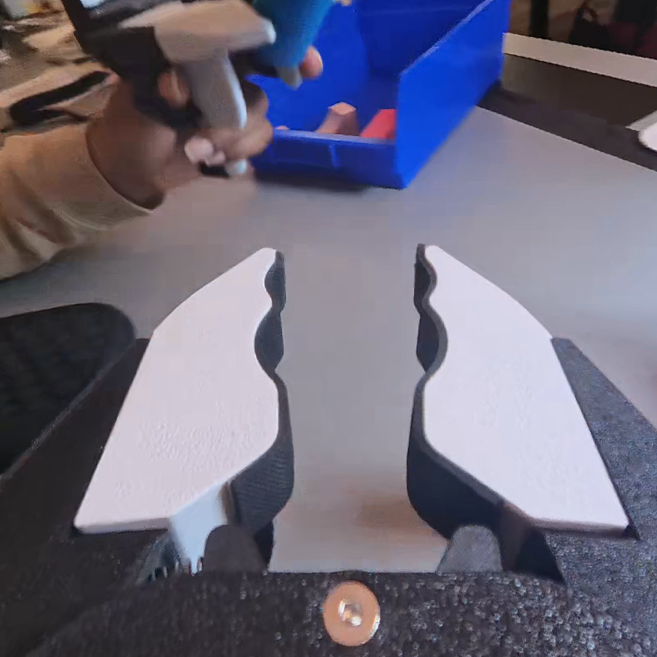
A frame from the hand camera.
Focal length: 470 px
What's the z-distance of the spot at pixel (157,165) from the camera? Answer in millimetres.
roughly 308 millimetres

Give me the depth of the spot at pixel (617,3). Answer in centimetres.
roughly 181.1 centimetres

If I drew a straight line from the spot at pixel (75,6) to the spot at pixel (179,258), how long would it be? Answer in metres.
roughly 0.193 metres

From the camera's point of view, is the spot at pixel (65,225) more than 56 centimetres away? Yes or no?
no

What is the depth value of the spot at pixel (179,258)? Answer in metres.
roughly 0.407 metres

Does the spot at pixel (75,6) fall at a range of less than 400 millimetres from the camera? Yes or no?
yes

